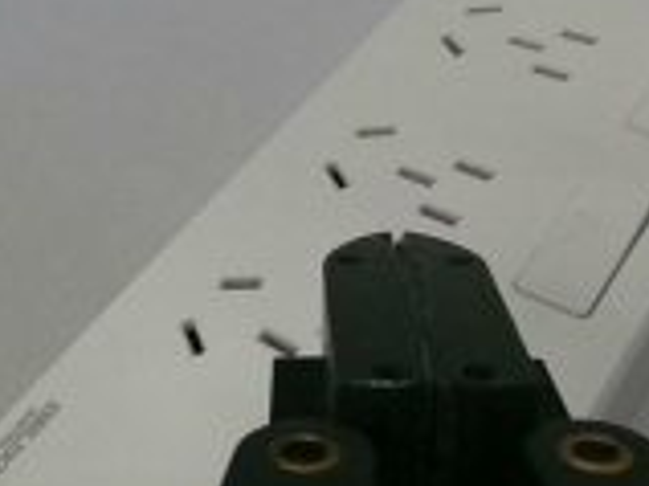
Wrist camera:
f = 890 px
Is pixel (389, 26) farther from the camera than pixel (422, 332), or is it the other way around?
pixel (389, 26)

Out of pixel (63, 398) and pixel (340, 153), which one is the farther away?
pixel (340, 153)

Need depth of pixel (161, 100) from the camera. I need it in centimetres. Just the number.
23.8

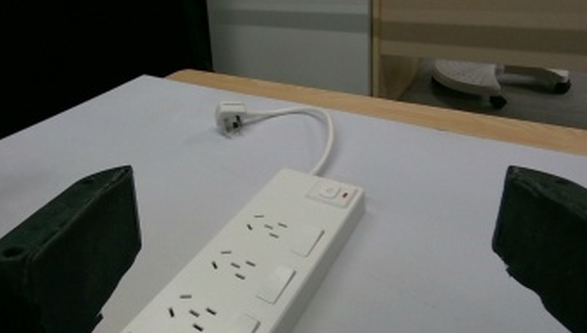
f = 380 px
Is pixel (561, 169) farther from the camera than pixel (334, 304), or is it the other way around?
pixel (561, 169)

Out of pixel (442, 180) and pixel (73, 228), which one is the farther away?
pixel (442, 180)

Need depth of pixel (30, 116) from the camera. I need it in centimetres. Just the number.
109.8

